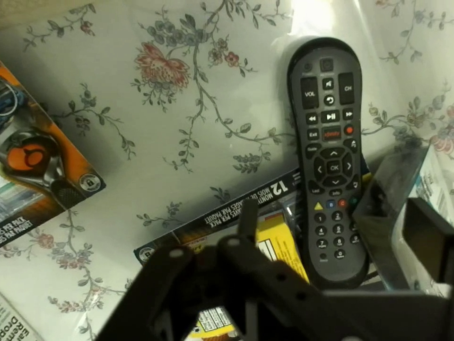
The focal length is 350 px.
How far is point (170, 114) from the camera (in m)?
0.26
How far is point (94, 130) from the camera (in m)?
0.26
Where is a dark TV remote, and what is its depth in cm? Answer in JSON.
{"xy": [323, 72], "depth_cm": 23.4}
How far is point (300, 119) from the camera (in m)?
0.24
